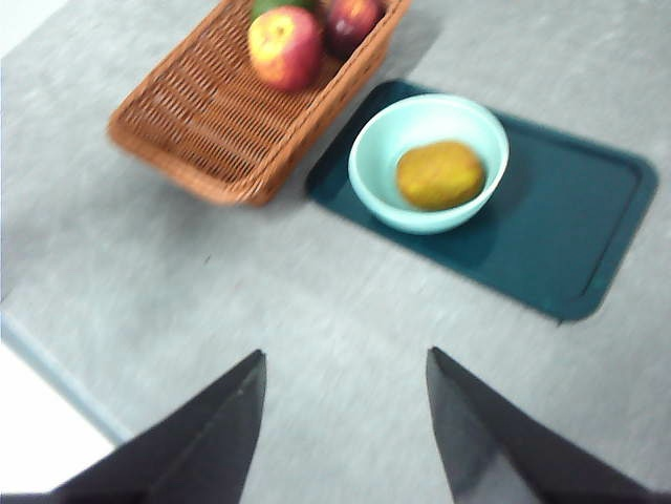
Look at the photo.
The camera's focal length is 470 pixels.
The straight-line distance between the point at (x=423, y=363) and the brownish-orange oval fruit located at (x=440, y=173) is 0.148 metres.
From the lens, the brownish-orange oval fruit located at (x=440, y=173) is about 0.373 metres away.
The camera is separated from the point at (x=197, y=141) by 0.504 metres.
